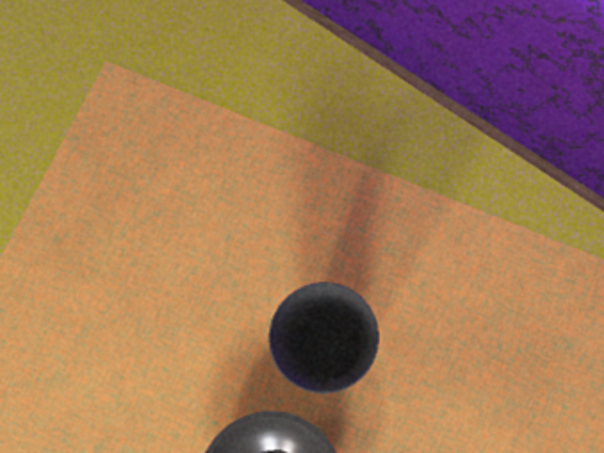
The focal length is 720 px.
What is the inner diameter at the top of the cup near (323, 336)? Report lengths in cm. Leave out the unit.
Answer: 8
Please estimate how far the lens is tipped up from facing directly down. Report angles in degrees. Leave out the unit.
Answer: 15
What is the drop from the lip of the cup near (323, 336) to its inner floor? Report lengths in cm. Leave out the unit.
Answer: 10
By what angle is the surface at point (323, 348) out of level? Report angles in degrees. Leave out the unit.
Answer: 0
